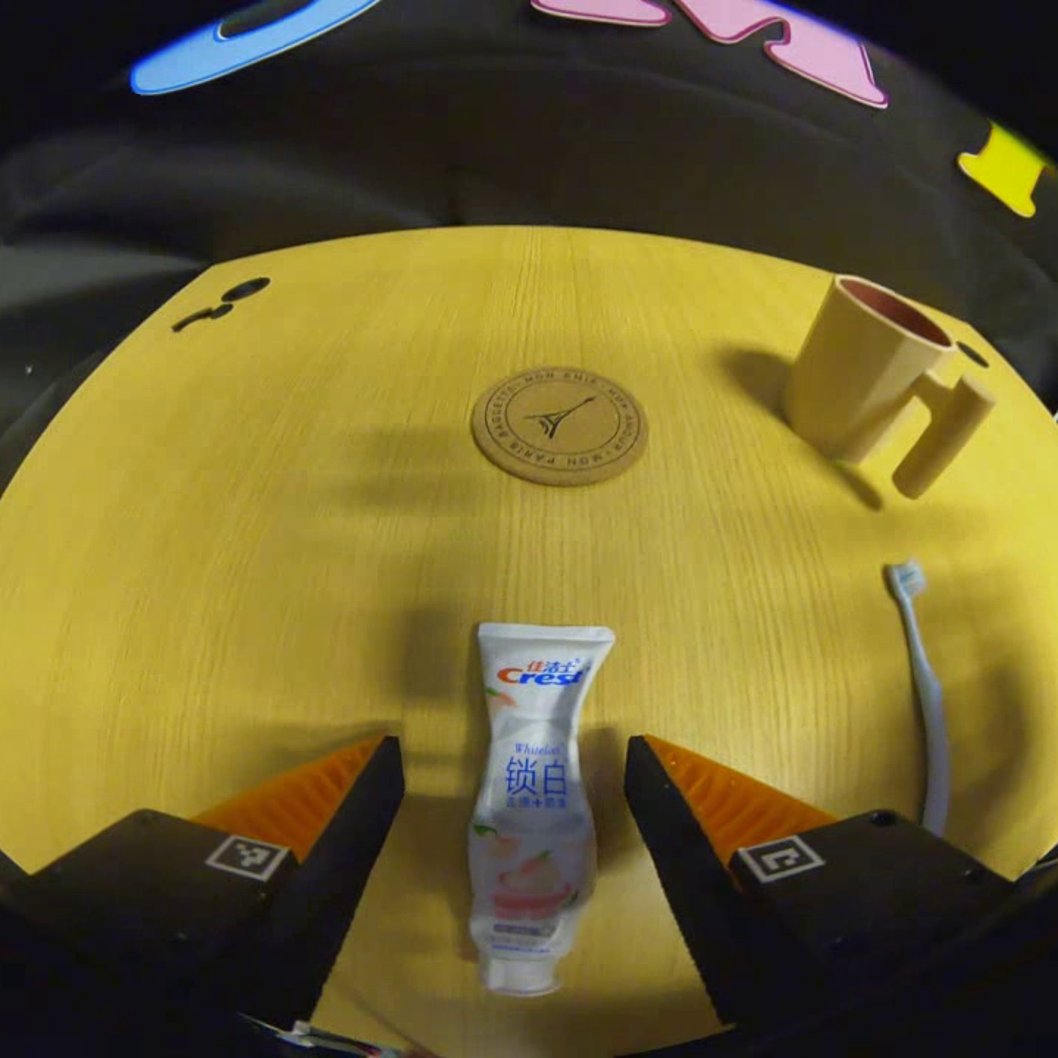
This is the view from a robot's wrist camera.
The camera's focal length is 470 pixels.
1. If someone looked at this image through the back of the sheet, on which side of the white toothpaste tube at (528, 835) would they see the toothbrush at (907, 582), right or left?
Left
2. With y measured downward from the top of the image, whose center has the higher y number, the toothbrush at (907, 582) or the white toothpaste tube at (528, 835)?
The white toothpaste tube
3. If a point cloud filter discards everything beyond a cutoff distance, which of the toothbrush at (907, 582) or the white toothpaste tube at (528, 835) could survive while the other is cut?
The white toothpaste tube
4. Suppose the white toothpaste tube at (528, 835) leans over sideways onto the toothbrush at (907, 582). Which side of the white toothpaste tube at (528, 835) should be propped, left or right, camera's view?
Right
